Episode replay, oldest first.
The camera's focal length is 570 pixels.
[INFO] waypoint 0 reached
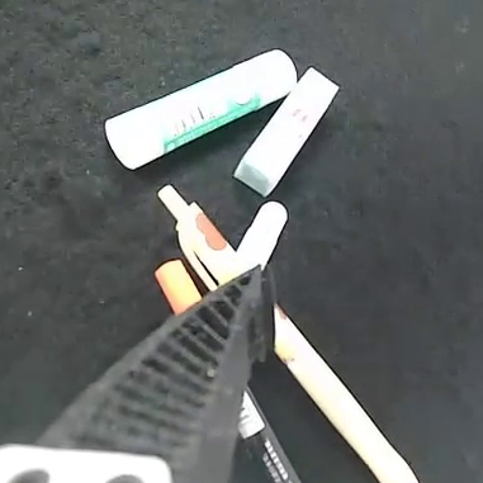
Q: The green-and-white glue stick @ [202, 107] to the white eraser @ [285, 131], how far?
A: 34 mm or so.
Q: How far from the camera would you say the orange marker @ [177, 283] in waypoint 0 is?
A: Depth: 197 mm.
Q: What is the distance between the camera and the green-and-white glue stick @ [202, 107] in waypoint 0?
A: Looks like 226 mm.
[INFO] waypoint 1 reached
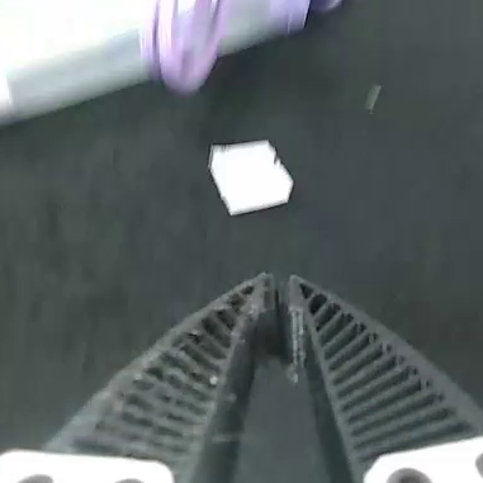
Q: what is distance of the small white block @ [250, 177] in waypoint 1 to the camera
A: Roughly 215 mm.
